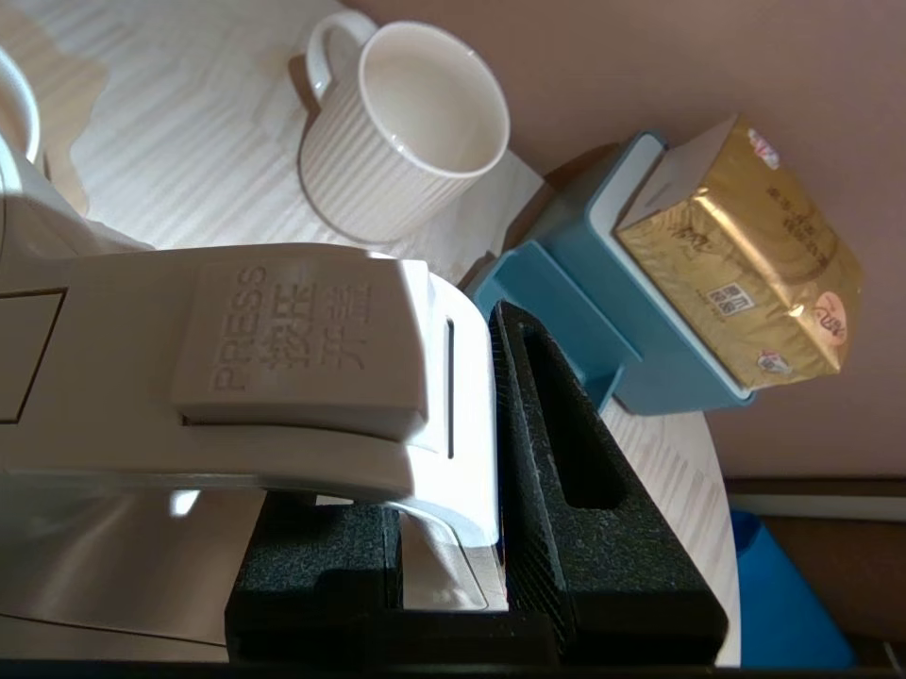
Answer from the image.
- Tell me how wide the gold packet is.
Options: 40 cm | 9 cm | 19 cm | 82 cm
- 9 cm
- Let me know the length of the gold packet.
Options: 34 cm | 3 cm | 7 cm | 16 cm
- 16 cm
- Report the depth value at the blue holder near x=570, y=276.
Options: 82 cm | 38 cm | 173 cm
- 38 cm
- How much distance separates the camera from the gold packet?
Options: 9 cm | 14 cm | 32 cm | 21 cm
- 32 cm
